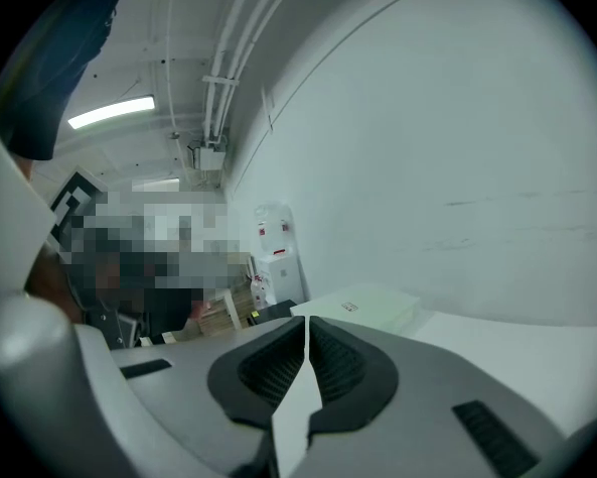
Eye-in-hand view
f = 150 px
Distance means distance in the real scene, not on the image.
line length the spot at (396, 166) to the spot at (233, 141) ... 340.3 cm
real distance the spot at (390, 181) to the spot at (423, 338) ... 60.4 cm
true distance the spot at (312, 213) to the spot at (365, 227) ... 44.6 cm
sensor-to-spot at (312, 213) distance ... 109.3 cm
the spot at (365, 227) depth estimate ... 74.5 cm
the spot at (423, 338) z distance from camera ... 27.1 cm
